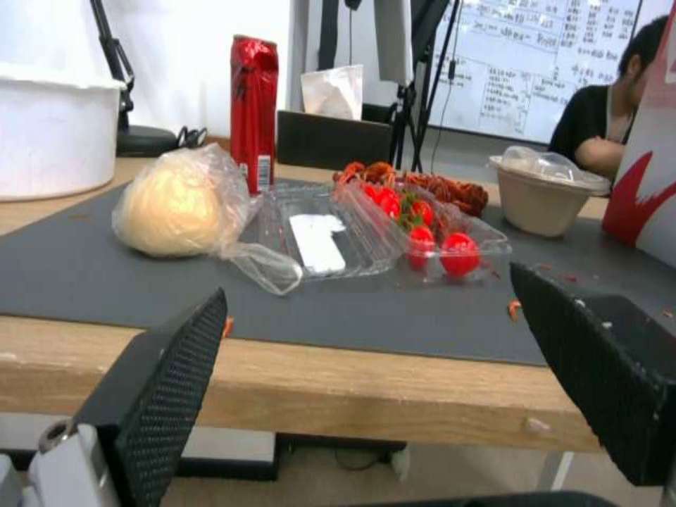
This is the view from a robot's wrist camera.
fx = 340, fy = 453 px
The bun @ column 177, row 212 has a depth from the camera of 0.26 meters.
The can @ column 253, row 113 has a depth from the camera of 0.41 meters.
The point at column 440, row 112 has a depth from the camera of 2.46 meters.
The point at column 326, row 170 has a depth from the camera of 0.69 meters.
